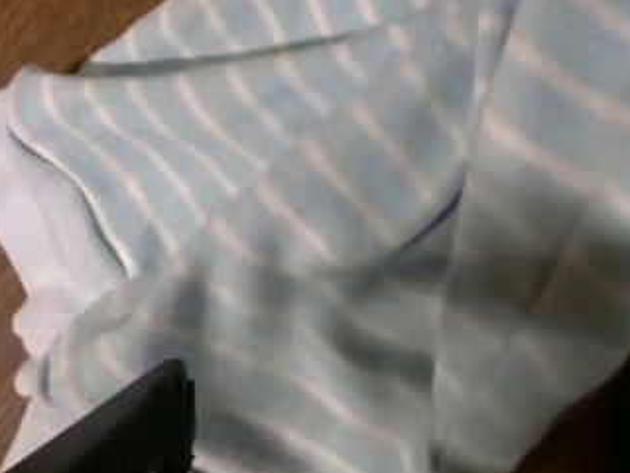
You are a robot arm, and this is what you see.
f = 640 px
How far must I push the gripper forward so the fingertips line up with the pale striped garment at pixel (341, 125) in centimetres?
3 centimetres
How much up or down, in end-effector terms, separates the jaws' aim from the pale striped garment at pixel (341, 125) in centimetres?
up 3 centimetres
How far do the fingertips need to slide left or right to match up with the pale striped garment at pixel (341, 125) in centimetres?
left 1 centimetre
